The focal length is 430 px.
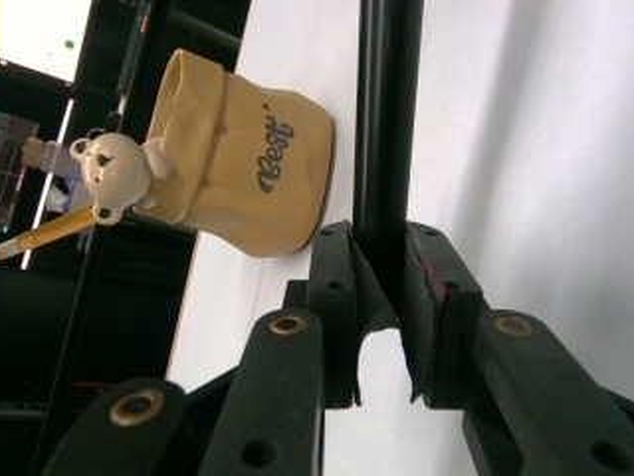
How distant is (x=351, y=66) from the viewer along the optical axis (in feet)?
0.712

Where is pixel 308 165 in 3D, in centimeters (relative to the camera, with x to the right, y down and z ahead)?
(-0.4, -3.3, 19.8)

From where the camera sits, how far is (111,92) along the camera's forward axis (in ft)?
5.567

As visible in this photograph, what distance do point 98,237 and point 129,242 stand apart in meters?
0.570

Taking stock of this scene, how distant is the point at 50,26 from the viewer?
1.383 metres

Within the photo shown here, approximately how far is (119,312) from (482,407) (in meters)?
1.732

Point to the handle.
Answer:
(387, 110)

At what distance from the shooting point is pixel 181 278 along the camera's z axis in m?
1.668

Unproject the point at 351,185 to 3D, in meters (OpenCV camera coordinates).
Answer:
(0.016, -0.023, 0.192)

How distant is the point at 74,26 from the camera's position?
1411 mm

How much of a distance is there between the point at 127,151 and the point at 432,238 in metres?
0.124

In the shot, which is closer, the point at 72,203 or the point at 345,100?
the point at 345,100

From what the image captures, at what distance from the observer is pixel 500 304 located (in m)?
0.114

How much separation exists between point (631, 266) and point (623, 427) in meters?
0.053

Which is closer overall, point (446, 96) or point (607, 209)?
point (607, 209)

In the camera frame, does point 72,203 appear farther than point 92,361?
No

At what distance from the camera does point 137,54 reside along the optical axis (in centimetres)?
109.6

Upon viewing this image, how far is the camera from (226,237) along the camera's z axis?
8.14 inches
